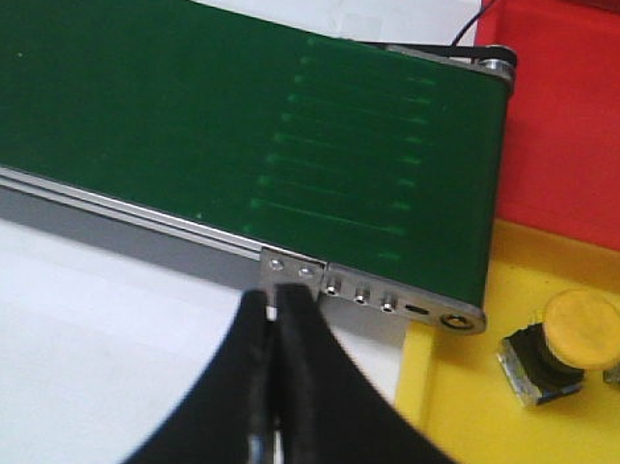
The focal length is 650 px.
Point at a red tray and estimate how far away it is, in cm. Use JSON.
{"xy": [600, 130], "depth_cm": 45.9}
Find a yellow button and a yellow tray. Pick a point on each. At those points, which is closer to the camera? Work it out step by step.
Yellow button: pixel (586, 335), depth ≈ 30.4 cm
Yellow tray: pixel (610, 438), depth ≈ 34.9 cm
Depths: 30.4 < 34.9
Answer: yellow button
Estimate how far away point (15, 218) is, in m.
0.404
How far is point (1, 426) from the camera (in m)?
0.339
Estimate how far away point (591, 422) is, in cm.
35.4
